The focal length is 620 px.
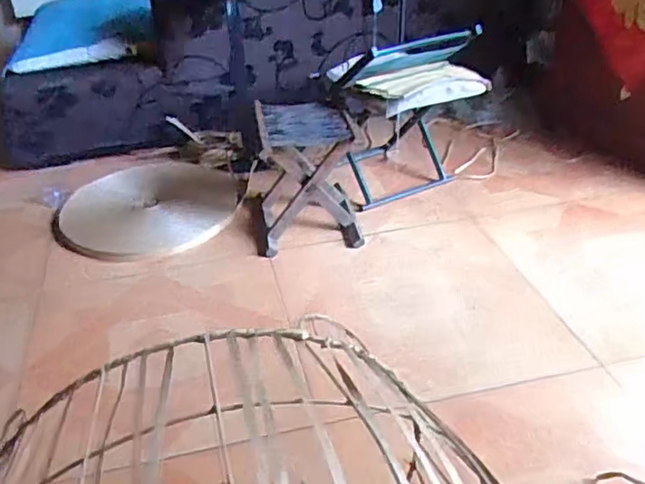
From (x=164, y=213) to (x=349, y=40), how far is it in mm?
841

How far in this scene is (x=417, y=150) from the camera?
1.96 meters

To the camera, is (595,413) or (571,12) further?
(571,12)

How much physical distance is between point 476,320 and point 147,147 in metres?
1.25

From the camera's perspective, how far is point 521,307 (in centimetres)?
144.4

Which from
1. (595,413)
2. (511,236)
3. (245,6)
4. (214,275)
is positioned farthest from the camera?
(245,6)

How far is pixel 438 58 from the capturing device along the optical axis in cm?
167.2

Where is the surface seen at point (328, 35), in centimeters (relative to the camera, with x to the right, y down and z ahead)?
(1.8, -67.5, 202.4)

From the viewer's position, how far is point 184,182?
1.83 metres

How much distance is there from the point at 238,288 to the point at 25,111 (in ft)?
3.44

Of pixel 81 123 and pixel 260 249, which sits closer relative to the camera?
pixel 260 249

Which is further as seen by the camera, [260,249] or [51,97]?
[51,97]

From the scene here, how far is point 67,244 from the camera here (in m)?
1.75

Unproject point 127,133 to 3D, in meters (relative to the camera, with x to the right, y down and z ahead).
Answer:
(-0.650, -0.360, 2.025)

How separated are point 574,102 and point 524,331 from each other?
38.80 inches

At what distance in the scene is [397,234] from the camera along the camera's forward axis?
1673 mm

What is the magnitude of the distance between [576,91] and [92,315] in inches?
63.42

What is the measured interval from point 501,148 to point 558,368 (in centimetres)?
99.0

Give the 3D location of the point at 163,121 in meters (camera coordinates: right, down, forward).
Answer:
(-0.528, -0.399, 2.025)

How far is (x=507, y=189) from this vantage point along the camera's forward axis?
1916 millimetres

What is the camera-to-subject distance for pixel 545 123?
2137 millimetres

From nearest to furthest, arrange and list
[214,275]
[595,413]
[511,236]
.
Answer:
[595,413]
[214,275]
[511,236]

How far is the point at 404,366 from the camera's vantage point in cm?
125.5
